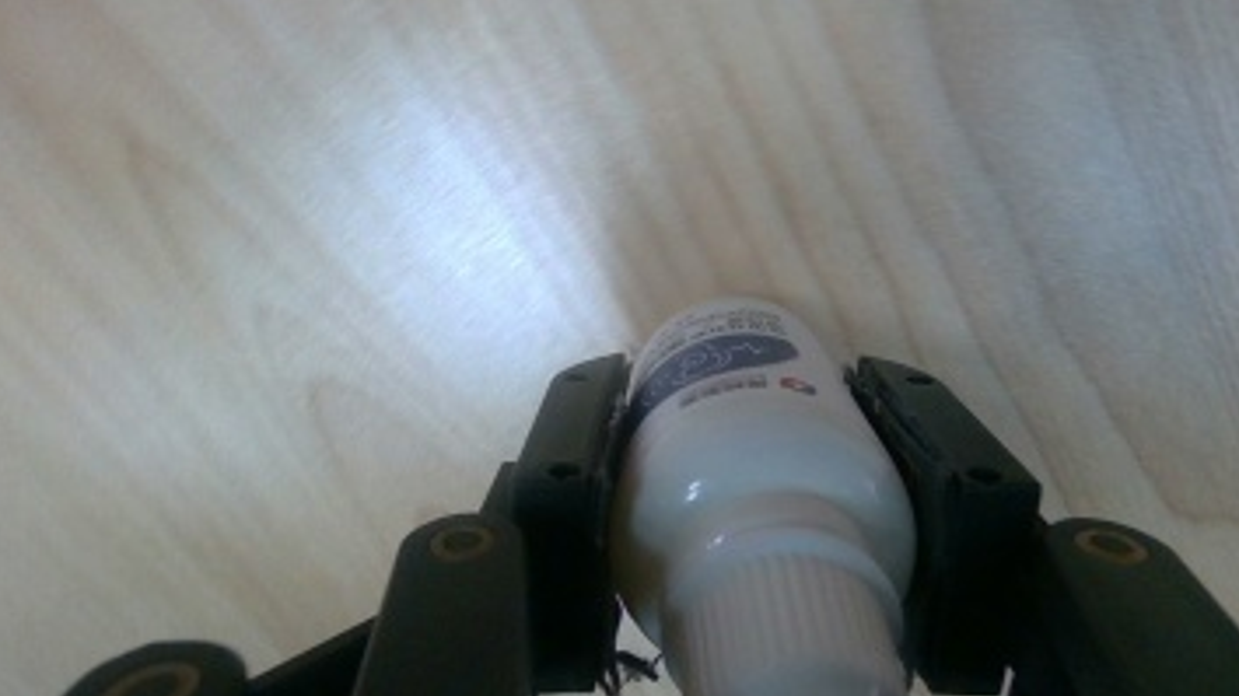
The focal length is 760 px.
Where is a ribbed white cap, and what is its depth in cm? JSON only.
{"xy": [782, 641], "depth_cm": 6.0}
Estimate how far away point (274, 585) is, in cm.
14.8
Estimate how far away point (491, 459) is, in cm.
13.6
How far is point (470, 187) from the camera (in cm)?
11.8
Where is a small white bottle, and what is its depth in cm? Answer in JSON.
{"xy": [761, 540], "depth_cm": 6.7}
